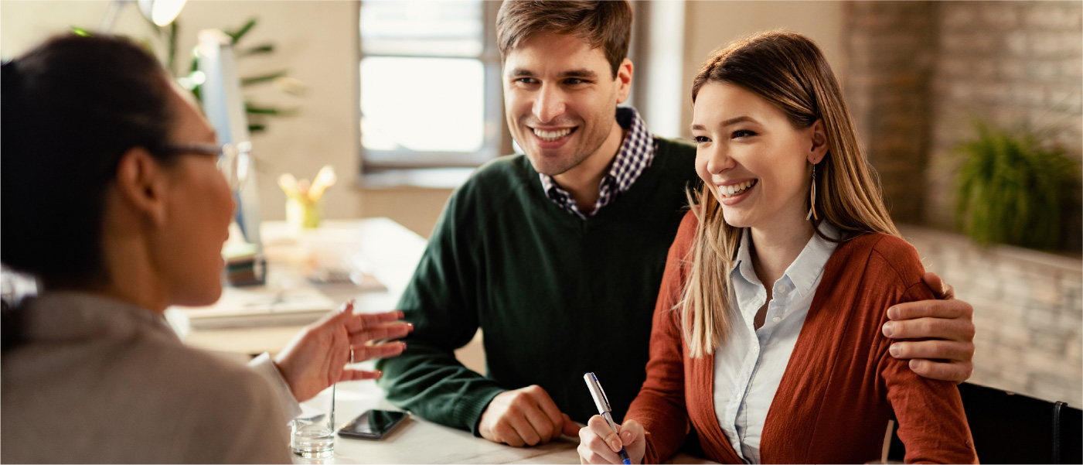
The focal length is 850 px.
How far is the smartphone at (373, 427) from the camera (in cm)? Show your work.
Edges: (337, 434), (409, 414)
Real size parallel to the image plane: about 12.5 cm
Size in pixels = sqrt((409 - 337)^2 + (434 - 414)^2) = 75 px
Depth = focal length * real size / size in pixels = 850 * 12.5 / 75 = 141.7 cm
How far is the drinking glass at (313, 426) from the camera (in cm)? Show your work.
Edges: (325, 389), (324, 459)
Real size parallel to the image plane: about 10.9 cm
Size in pixels = sqrt((325 - 324)^2 + (459 - 389)^2) = 70 px
Depth = focal length * real size / size in pixels = 850 * 10.9 / 70 = 132.4 cm
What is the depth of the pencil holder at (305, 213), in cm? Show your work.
Edges: (285, 213), (321, 213)
Real size parallel to the image plane: about 14.2 cm
Size in pixels = 321 - 285 = 36 px
Depth = focal length * real size / size in pixels = 850 * 14.2 / 36 = 335.3 cm
